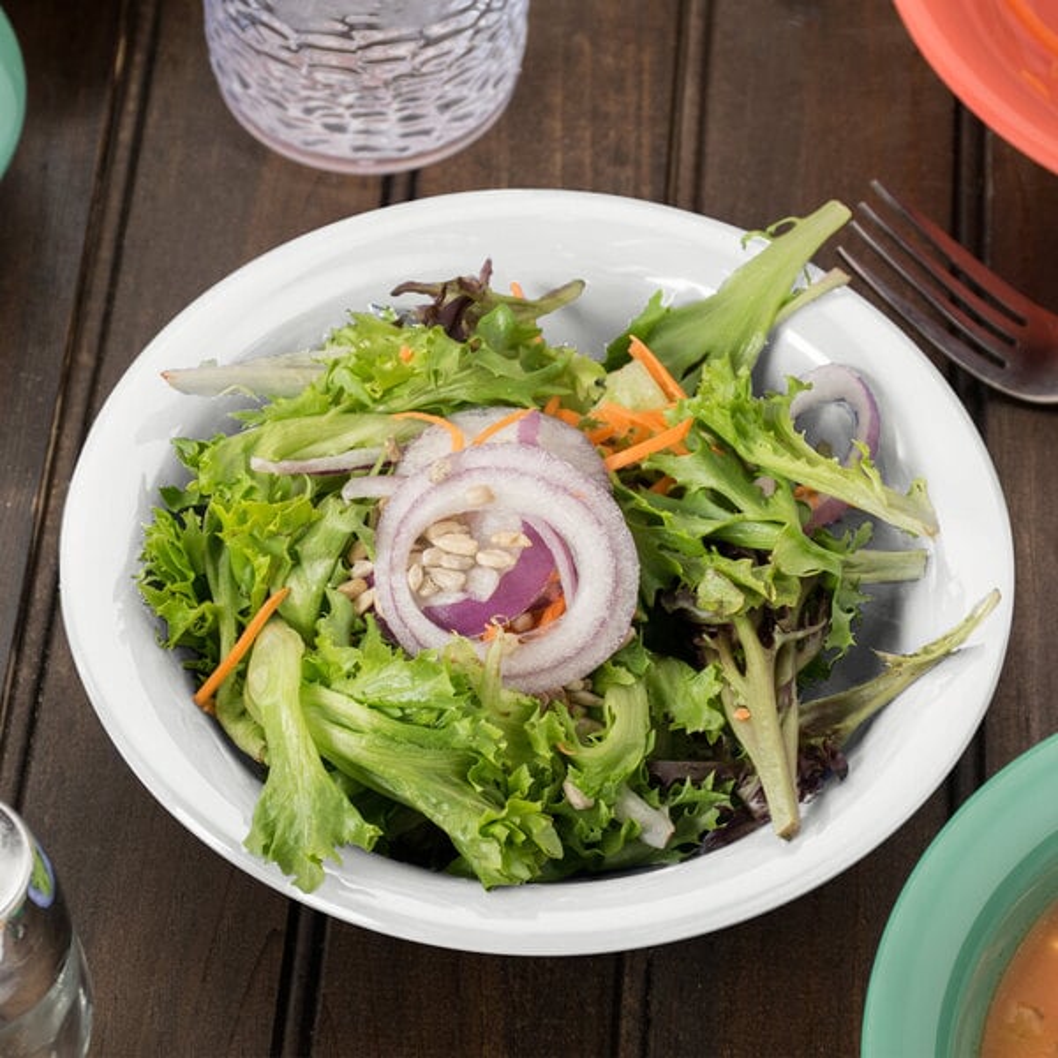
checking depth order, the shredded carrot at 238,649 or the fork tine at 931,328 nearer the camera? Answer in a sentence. Looking at the shredded carrot at 238,649 and the fork tine at 931,328, what sits nearer the lens is the shredded carrot.
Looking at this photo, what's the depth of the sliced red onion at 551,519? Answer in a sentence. From the viewpoint of this photo, the sliced red onion at 551,519 is 50 centimeters away.
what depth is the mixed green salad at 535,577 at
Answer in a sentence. The z-distance from the camera to the mixed green salad at 535,577 is 50 centimeters.
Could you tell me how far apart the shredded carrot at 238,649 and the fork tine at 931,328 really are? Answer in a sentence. The straight-line distance between the shredded carrot at 238,649 and the fork tine at 931,328 is 19 centimeters.
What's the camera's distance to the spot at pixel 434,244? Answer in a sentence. The camera is separated from the spot at pixel 434,244 by 55 centimeters.
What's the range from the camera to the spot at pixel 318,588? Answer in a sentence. By my estimate, the spot at pixel 318,588 is 51 centimeters from the camera.
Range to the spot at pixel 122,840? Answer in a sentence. By my estimate, the spot at pixel 122,840 is 54 centimeters from the camera.
